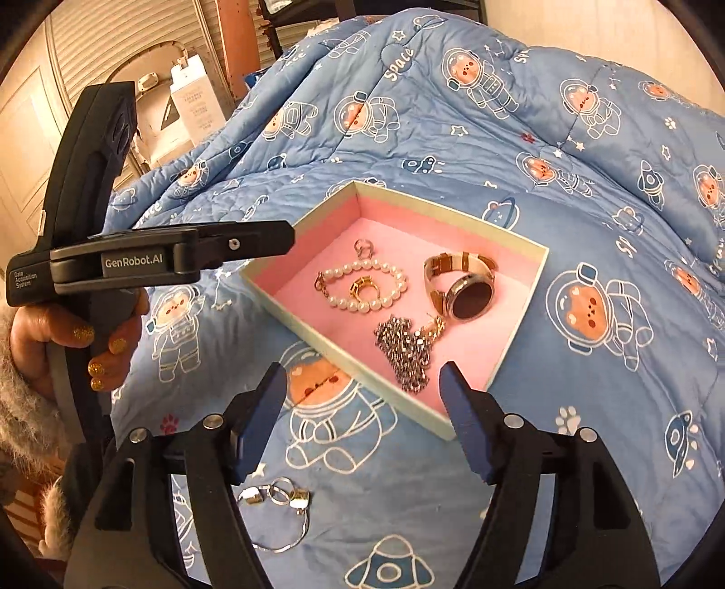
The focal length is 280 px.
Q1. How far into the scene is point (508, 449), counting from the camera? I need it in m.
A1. It's about 0.063 m away.

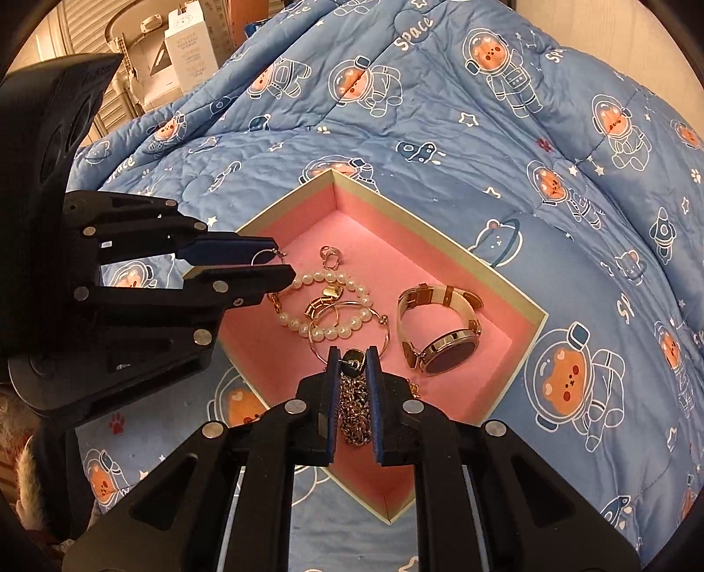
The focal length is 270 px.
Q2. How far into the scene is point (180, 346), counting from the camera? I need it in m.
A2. It's about 0.078 m away.

